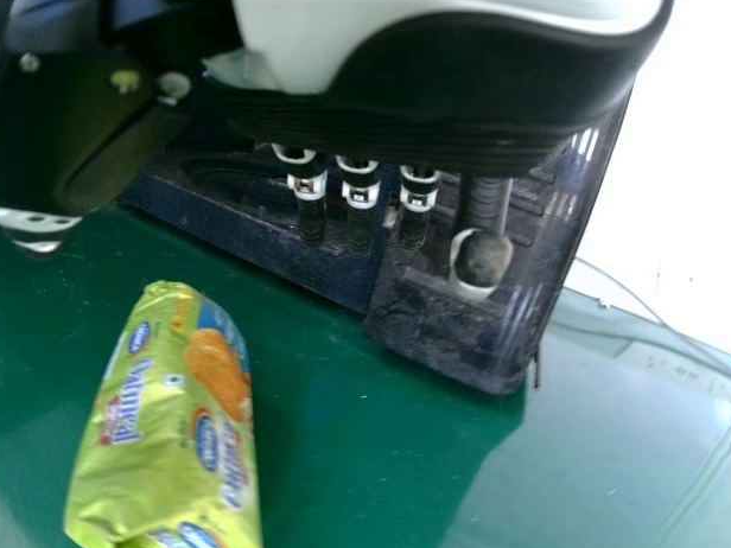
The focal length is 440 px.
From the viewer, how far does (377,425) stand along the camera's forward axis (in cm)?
21.4

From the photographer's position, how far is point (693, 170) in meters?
0.48

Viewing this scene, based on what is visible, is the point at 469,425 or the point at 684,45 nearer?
the point at 469,425

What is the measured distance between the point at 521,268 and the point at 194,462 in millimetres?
187

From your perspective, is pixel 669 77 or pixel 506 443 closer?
pixel 506 443

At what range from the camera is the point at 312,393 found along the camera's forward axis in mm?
224

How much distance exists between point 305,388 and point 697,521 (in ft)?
0.78

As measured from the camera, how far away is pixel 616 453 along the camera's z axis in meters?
0.23

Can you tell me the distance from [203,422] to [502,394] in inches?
7.10

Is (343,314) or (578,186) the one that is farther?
(343,314)

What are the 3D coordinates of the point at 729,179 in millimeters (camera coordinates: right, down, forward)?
(507, -125, 459)

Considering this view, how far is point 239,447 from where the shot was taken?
123mm

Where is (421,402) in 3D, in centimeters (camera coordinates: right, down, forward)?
(3.1, 7.3, 23.8)

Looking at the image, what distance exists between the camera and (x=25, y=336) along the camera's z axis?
187 mm

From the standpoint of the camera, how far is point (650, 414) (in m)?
0.28

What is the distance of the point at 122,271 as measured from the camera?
27.3 cm

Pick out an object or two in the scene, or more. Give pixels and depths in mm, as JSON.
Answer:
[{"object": "biscuit packet", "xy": [171, 432], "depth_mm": 109}]

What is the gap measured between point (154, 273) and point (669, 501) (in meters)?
0.36
